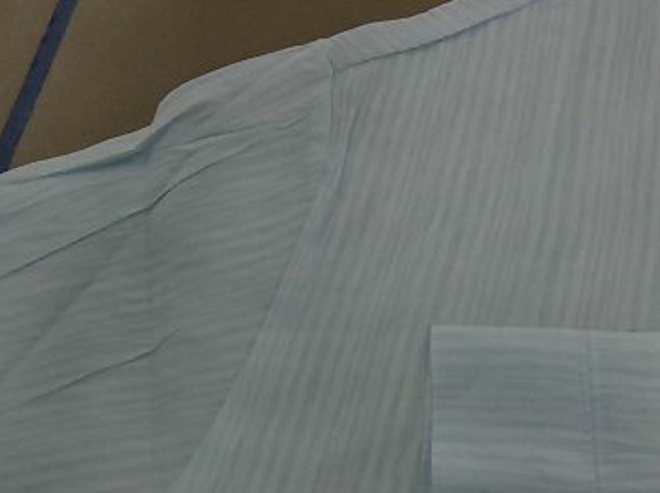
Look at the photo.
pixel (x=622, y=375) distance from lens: 26.2 centimetres
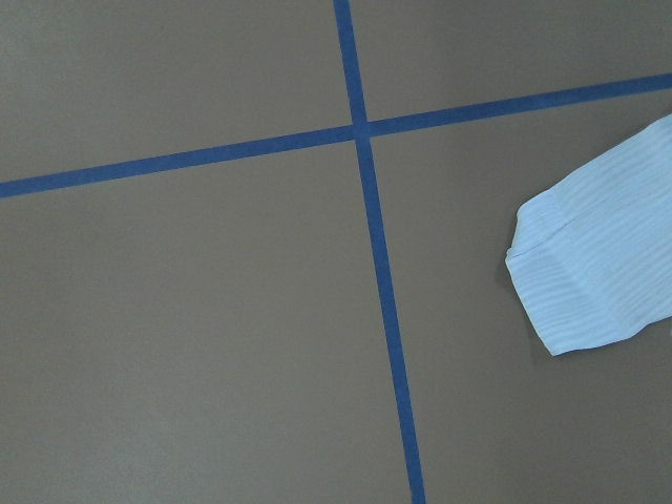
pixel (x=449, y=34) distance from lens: 31.6 centimetres
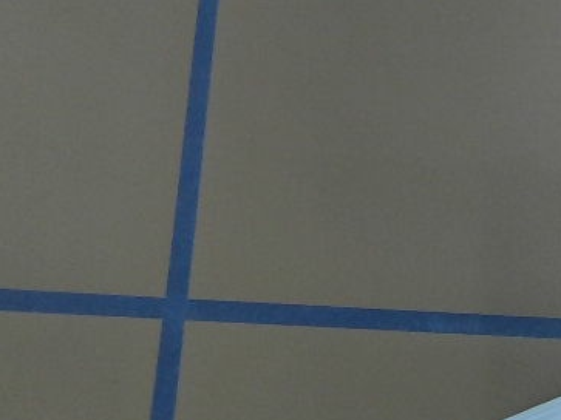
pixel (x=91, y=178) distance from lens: 34.5 centimetres
